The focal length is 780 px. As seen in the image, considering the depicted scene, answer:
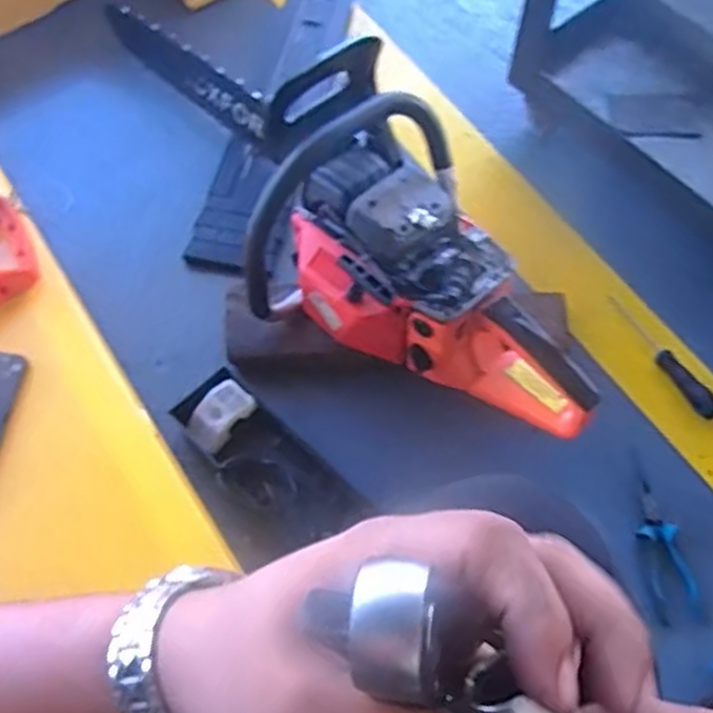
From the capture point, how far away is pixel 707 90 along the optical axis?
1101mm

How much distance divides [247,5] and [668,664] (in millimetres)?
1114

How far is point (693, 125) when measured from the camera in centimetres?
108.1

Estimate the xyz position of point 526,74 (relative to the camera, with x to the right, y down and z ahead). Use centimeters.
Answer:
(22.7, -37.8, 110.1)

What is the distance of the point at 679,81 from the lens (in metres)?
1.107

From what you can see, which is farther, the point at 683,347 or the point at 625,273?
the point at 625,273

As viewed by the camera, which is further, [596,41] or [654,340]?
[596,41]

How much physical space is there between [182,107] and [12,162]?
0.265 metres

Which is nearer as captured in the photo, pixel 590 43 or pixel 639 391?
pixel 639 391

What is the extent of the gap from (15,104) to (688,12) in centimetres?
98.6

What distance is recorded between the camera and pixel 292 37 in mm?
1222

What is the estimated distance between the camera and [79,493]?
0.705 metres

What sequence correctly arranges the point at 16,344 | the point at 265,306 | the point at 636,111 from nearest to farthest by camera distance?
the point at 16,344 → the point at 265,306 → the point at 636,111

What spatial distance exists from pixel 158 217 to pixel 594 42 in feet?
2.120

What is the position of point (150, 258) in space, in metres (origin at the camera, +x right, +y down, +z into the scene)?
(-0.287, -0.135, 1.089)

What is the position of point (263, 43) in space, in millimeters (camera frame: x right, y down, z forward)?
(-141, -464, 1203)

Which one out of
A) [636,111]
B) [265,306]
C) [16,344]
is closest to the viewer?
[16,344]

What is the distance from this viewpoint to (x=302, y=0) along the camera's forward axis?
1.281 meters

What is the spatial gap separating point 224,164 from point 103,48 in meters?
0.318

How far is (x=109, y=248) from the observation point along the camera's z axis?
111.3 centimetres

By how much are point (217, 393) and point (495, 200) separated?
472mm

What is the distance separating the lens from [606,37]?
111.9 cm

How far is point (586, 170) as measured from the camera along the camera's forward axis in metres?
1.142
